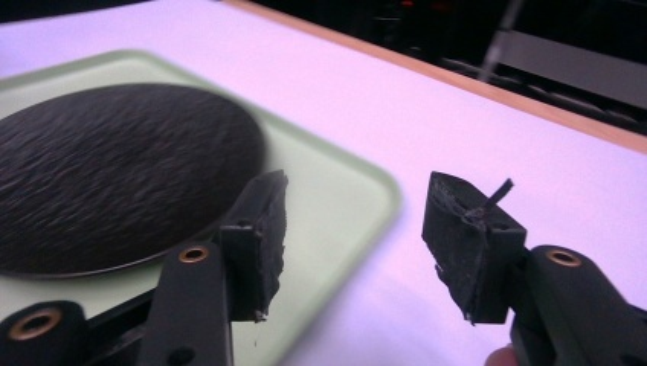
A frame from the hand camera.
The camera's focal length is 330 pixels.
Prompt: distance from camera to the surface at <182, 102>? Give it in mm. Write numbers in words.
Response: Three hundred ten millimetres

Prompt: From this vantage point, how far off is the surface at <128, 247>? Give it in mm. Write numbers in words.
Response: One hundred ninety-six millimetres

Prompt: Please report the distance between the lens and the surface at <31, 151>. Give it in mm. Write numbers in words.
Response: Two hundred forty-six millimetres

